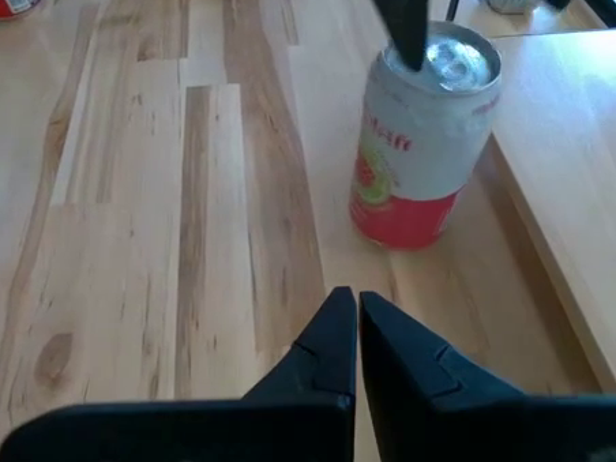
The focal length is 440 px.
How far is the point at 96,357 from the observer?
247 millimetres

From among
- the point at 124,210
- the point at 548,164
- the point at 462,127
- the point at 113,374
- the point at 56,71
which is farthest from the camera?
the point at 56,71

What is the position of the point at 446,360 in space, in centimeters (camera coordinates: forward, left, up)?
(6.7, -2.1, -2.0)

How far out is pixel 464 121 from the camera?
193mm

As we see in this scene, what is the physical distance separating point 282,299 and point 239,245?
0.047 m

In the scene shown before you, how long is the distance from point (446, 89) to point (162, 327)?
0.644ft

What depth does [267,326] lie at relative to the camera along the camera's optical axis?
10.09 inches

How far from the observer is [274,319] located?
0.259 meters

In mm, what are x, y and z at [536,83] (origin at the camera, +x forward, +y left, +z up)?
(308, -163, 105)

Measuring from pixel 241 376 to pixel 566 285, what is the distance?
0.177m

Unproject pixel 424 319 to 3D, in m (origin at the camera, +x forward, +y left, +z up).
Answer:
(0.258, -0.069, -0.052)

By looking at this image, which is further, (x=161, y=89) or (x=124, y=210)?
(x=161, y=89)

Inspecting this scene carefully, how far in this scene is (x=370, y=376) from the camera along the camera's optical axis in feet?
0.289

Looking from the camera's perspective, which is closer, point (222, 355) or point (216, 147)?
point (222, 355)

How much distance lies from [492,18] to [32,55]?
17.01 inches

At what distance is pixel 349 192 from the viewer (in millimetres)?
310

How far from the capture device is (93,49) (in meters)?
0.400

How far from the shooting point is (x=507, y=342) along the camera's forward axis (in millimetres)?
250

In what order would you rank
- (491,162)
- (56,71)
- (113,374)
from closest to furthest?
(113,374)
(491,162)
(56,71)

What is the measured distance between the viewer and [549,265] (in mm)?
233

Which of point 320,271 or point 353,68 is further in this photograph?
point 353,68

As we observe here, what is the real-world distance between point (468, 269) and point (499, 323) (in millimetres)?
38

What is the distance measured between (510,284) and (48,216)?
30.3 centimetres
